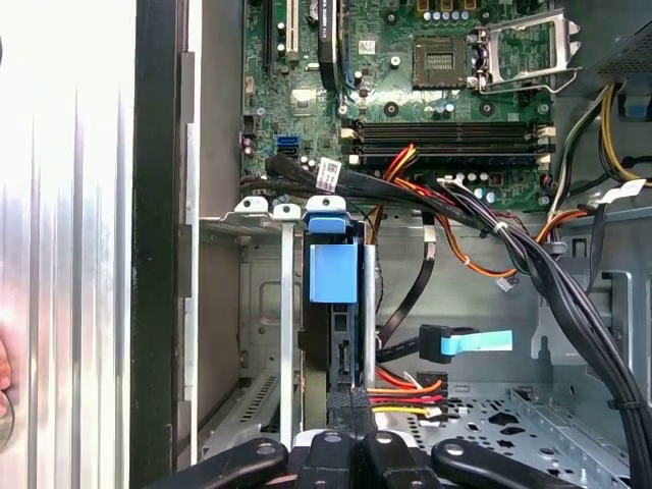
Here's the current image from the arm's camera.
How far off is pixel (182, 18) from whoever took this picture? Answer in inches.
7 inches or so.
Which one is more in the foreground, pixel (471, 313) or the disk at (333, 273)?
the disk at (333, 273)
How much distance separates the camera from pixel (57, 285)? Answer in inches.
Depth: 14 inches.
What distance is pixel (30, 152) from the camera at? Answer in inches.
Looks like 14 inches.
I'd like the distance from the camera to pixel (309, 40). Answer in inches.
Close to 13 inches.
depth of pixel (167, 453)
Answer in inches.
The camera is 7 inches from pixel (167, 453).
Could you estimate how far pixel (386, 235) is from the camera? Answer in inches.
Estimated at 13 inches.
